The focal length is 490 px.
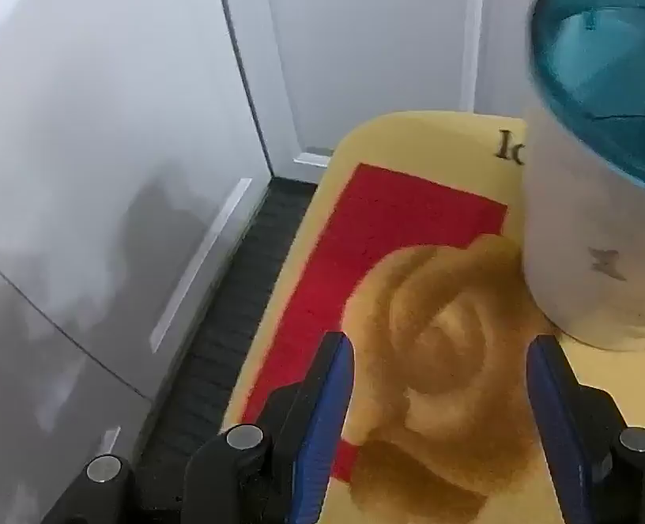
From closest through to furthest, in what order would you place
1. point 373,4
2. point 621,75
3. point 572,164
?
point 572,164
point 621,75
point 373,4

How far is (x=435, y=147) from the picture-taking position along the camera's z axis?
0.279 m

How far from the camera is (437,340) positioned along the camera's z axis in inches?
8.36

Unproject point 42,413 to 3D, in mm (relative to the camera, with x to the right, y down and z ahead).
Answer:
(-343, 178, 491)

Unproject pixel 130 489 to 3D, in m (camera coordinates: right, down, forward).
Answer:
(-0.036, 0.040, 0.076)

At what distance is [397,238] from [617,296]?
0.120m

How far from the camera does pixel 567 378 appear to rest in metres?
0.091

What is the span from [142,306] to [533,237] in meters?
0.590

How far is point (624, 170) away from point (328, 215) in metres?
0.174

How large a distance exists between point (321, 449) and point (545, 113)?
10.8cm

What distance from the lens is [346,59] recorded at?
2.110 ft

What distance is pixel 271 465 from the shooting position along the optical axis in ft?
0.263

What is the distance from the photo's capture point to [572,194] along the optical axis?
0.428ft

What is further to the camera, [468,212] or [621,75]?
[468,212]

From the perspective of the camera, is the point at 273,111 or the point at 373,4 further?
the point at 273,111

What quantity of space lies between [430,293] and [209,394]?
59.1 cm

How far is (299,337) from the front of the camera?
0.225 m

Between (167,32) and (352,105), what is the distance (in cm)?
30.2

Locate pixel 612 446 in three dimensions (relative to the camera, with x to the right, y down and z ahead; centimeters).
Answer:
(4.7, 3.3, 6.8)

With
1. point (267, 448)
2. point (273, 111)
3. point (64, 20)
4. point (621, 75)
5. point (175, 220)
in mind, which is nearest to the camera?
point (267, 448)

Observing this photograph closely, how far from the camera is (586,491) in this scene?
0.064 meters

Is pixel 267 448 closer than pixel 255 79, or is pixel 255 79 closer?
pixel 267 448

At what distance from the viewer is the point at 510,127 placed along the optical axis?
0.278 m
